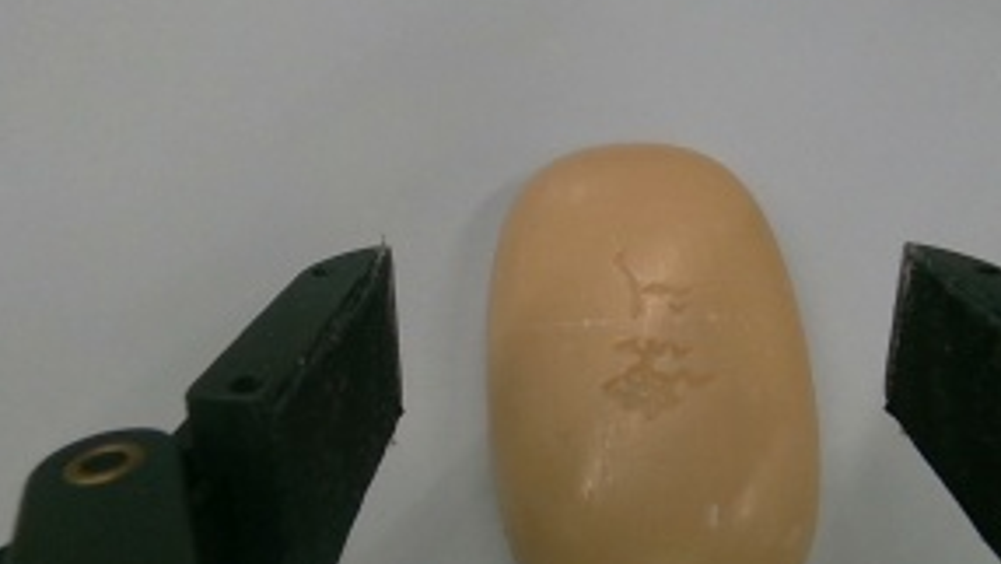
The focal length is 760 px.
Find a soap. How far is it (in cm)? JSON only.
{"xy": [652, 383], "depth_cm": 12.5}
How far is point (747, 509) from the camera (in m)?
0.119
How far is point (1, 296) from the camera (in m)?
0.162
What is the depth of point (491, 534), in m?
0.139
